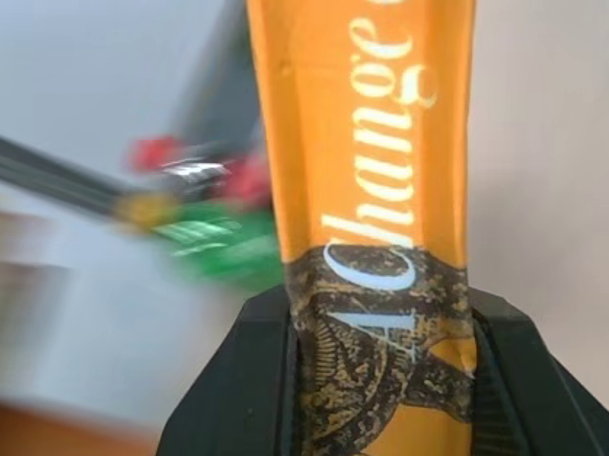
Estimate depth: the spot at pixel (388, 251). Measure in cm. It's 7.2 centimeters away.
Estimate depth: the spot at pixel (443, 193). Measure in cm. It's 7.2 centimeters away.
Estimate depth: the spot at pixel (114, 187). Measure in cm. It's 73.3 centimeters away.
